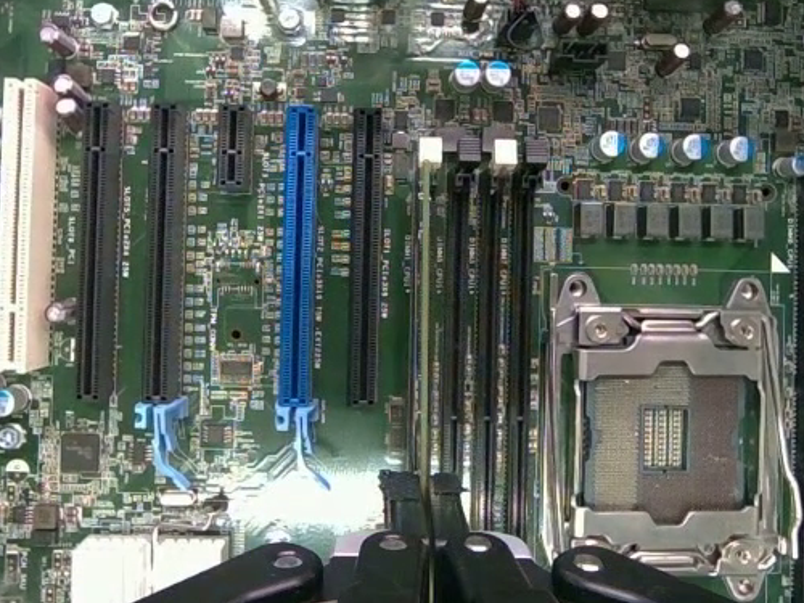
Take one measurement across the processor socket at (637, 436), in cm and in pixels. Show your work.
Actual size ≈ 7.7 cm
Edge pixels: (542, 434), (786, 440)
Size in pixels = √((786 − 542)² + (440 − 434)²) = 244 px
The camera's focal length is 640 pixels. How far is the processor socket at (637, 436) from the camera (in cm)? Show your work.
Depth = focal length × actual size ÷ size in pixels = 640 × 7.7 ÷ 244 = 20.2 cm
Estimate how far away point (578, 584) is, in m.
0.090
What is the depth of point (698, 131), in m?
0.204
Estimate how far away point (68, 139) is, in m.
0.196
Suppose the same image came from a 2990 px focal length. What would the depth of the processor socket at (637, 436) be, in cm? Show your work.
Depth = focal length × actual size ÷ size in pixels = 2990 × 7.7 ÷ 244 = 94.4 cm
